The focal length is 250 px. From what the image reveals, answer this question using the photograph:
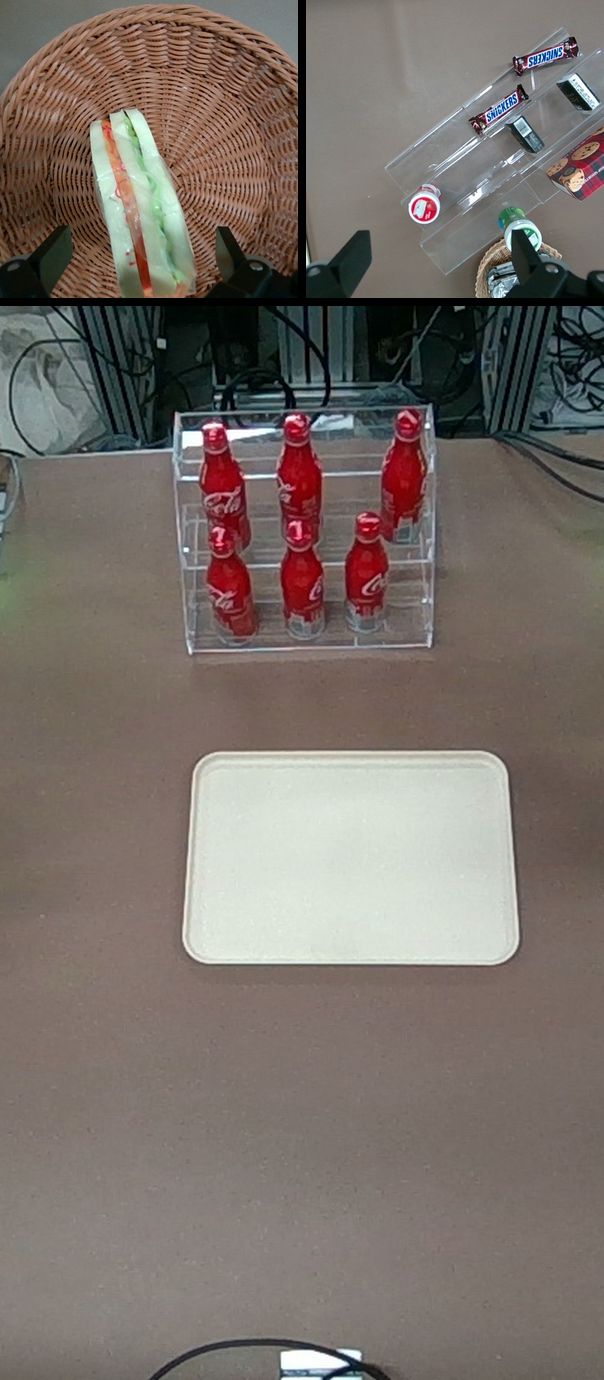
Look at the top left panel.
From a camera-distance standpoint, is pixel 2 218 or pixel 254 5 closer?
pixel 2 218

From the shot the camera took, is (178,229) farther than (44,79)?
No

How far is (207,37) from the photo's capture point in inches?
7.68

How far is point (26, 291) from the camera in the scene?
89 millimetres

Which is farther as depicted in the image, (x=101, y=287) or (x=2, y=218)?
(x=101, y=287)

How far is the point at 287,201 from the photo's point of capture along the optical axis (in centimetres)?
21.7

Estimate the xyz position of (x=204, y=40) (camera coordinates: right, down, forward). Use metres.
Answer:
(0.045, -0.088, 0.197)

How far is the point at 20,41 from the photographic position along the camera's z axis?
0.249m

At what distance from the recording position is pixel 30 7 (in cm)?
24.7

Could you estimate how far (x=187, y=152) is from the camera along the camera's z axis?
0.772 feet

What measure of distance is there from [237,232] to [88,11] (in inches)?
10.33

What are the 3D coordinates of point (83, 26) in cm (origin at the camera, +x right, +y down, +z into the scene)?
(-5.0, -9.4, 19.2)

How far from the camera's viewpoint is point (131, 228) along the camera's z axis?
0.148 meters

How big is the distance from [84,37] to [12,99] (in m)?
0.073

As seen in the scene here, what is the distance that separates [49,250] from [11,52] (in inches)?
8.28

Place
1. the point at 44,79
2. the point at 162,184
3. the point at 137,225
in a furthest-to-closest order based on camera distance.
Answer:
the point at 44,79 → the point at 162,184 → the point at 137,225

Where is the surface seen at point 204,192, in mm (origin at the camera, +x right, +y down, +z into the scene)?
(54, 42, 236)

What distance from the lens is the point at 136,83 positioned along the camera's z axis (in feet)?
0.765

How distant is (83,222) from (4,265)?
135 mm

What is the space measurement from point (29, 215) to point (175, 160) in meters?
0.142

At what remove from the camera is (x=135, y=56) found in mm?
220

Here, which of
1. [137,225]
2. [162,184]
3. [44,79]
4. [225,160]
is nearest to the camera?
[137,225]
